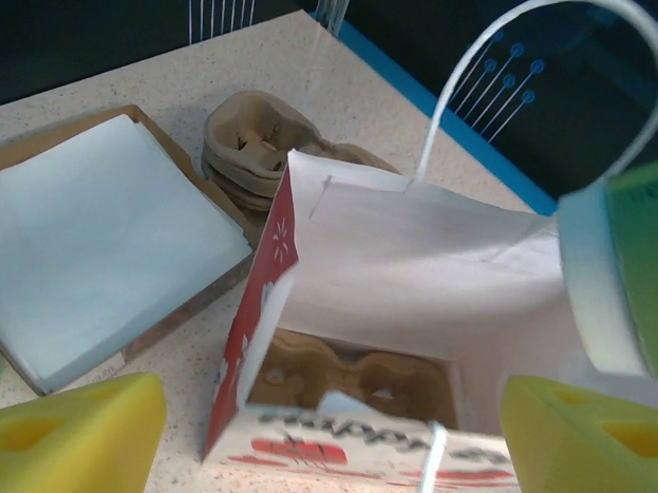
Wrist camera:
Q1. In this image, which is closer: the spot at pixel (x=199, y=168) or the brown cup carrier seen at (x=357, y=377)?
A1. The brown cup carrier seen at (x=357, y=377)

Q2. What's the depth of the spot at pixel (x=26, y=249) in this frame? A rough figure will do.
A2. Roughly 35 cm

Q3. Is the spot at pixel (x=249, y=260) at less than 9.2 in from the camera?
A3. No

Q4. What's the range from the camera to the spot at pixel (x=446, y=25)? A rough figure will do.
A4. Roughly 62 cm

